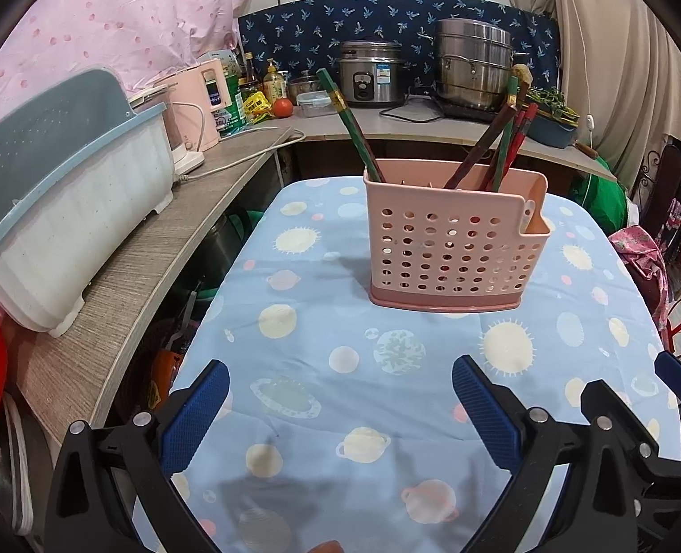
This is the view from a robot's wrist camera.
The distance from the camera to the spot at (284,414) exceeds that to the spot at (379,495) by 5.9cm.
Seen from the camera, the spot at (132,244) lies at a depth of 33.6cm.
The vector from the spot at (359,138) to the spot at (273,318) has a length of 21.2cm.
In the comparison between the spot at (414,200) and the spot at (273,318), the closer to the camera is the spot at (414,200).
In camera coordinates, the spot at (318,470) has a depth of 18.9cm.
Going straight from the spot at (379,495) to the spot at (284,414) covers 11.4cm.
